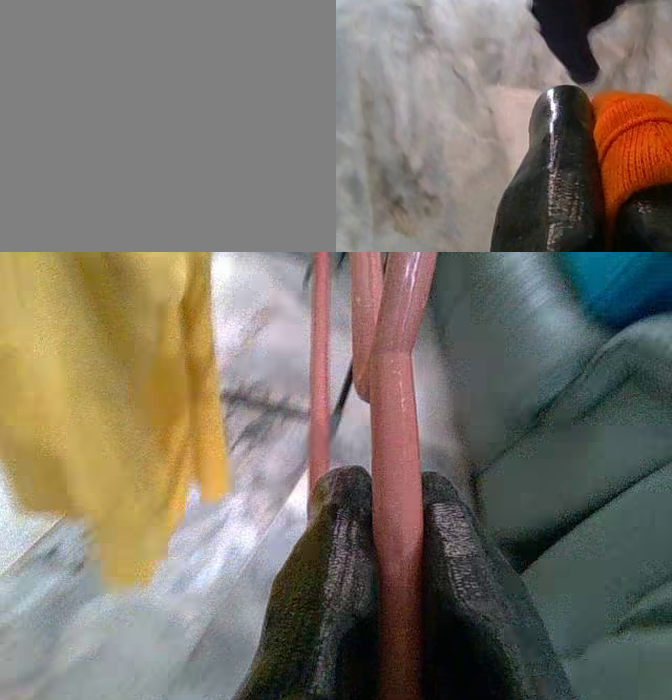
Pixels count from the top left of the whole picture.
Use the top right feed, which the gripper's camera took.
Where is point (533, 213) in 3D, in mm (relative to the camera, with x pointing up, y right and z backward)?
(-12, 4, -58)

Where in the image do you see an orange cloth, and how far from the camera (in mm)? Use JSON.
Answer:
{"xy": [652, 145], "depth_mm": 61}

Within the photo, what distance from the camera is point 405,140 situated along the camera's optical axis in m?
0.97

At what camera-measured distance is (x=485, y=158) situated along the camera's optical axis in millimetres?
894

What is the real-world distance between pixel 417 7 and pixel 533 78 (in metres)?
0.46

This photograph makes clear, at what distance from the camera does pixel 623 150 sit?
0.06m

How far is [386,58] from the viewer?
1.12 m

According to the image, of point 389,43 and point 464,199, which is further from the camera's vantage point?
point 389,43

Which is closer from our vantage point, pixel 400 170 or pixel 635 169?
pixel 635 169

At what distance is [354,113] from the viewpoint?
1.05 meters

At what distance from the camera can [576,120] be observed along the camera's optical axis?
70mm

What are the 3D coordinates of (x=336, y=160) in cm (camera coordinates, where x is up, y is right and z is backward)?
(-7.4, -37.5, -99.6)

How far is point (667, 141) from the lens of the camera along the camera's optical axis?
2.42 inches

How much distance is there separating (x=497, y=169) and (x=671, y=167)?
820 mm

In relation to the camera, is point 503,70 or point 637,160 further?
point 503,70

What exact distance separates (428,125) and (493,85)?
6.83 inches

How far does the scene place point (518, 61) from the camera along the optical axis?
3.269ft

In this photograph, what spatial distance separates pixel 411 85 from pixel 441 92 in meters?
0.09
